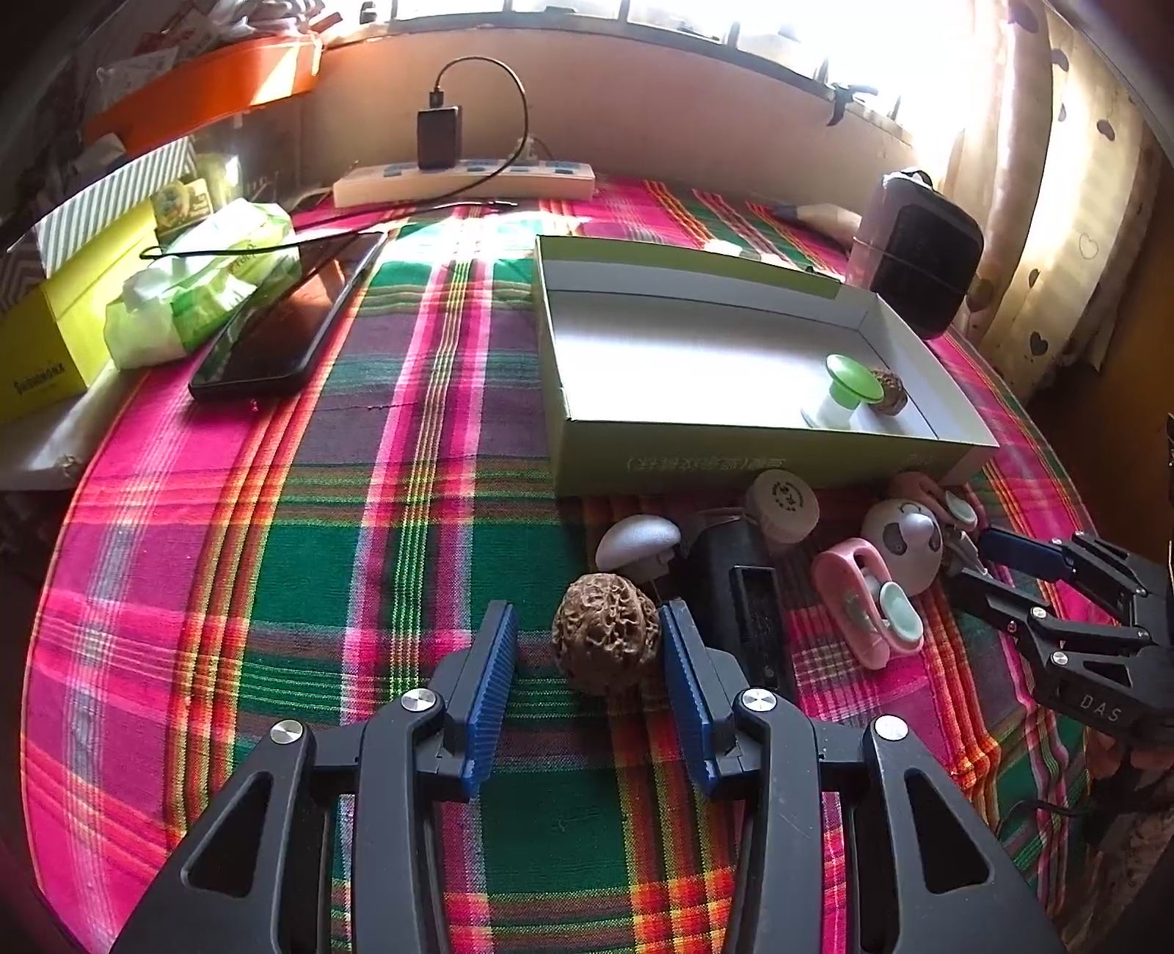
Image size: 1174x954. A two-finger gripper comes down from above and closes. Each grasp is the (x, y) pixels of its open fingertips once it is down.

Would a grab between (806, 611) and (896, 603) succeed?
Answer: Yes

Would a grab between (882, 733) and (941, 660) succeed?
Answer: No

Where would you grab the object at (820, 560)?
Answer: [[795, 639], [916, 606]]

